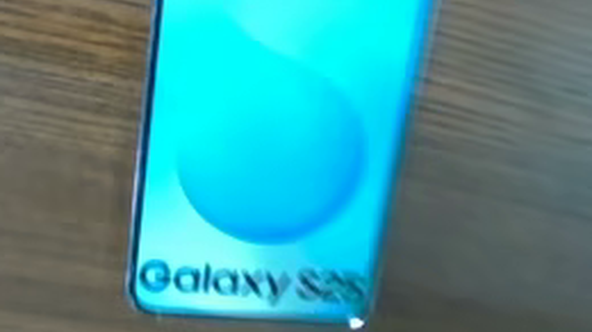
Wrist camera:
(1) Find the distance between the spot at <454, 303> and the camera.
Solution: 0.240 m
(2) Find the distance between the spot at <290, 85> and the camera.
Solution: 0.195 m
(3) Find the distance between the spot at <1, 233> and the camera.
Solution: 0.205 m
(4) Find the distance between the spot at <308, 223> and the camera.
Solution: 0.210 m
